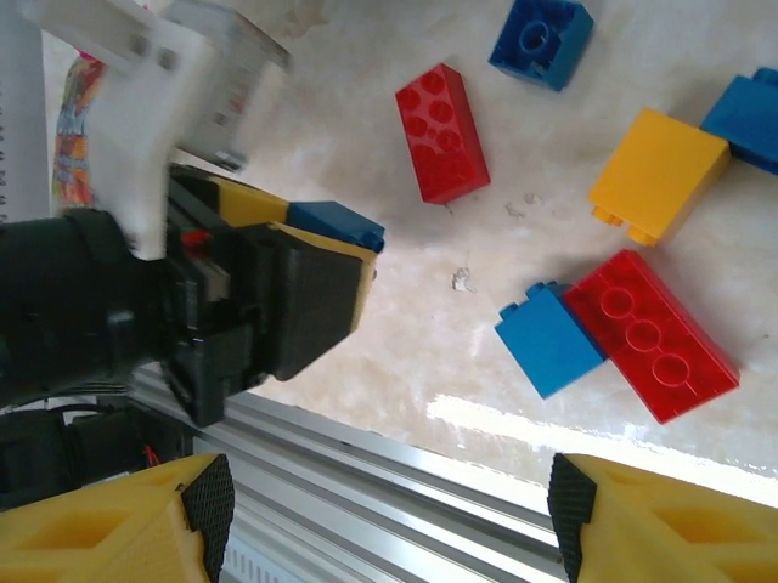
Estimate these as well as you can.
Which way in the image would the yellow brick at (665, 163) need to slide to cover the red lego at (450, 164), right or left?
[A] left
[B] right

[A] left

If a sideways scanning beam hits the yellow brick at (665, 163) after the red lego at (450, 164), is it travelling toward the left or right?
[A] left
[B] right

[B] right

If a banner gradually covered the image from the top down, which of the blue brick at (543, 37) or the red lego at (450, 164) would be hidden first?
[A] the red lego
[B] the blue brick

[B] the blue brick

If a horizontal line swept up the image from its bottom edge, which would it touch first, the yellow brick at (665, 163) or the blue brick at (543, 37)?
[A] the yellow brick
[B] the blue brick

[A] the yellow brick

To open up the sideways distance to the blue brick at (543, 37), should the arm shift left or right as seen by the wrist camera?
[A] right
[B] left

[B] left

